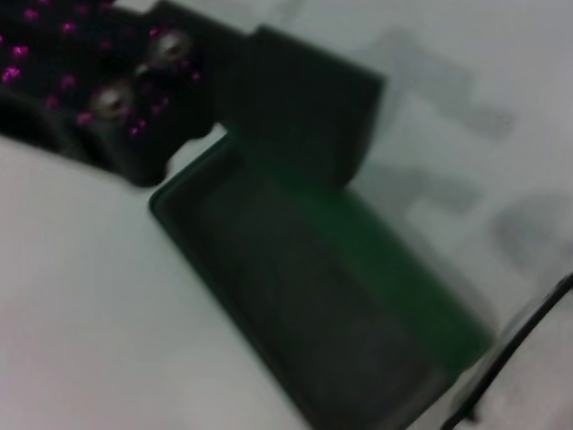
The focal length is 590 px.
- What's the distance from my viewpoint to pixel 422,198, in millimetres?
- 266 mm
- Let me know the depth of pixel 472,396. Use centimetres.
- 23.3 cm
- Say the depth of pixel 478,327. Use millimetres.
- 241 mm
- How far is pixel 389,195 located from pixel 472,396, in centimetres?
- 9.2 cm
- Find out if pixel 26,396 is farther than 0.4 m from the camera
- no
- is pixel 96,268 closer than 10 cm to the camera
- no
